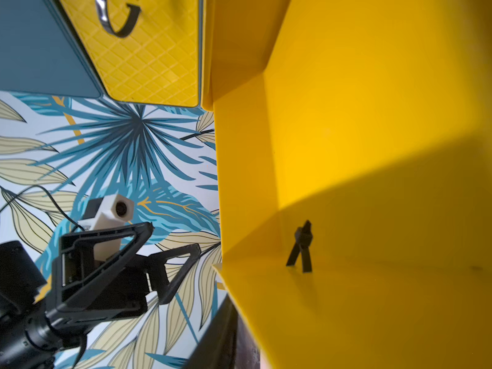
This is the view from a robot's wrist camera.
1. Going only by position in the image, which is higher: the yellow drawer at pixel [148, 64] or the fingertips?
the yellow drawer at pixel [148, 64]
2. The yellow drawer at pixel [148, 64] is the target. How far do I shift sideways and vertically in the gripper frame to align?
left by 3.5 in, then up by 3.6 in
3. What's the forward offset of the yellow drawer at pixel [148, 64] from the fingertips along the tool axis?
about 4.1 in
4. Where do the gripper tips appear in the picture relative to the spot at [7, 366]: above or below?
above
